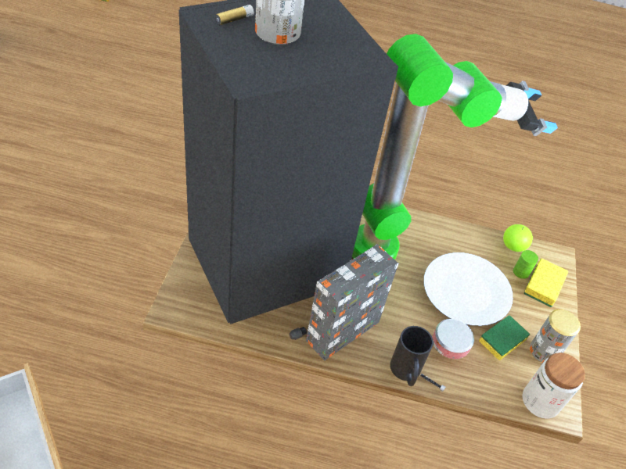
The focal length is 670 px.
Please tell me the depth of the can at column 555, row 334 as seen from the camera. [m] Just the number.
1.39
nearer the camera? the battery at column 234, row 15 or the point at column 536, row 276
battery at column 234, row 15
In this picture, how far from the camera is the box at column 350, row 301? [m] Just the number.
1.28
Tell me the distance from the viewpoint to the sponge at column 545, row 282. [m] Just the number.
1.58
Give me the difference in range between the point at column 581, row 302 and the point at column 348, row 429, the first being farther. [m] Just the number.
0.45
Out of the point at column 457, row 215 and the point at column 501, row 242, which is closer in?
point at column 501, row 242
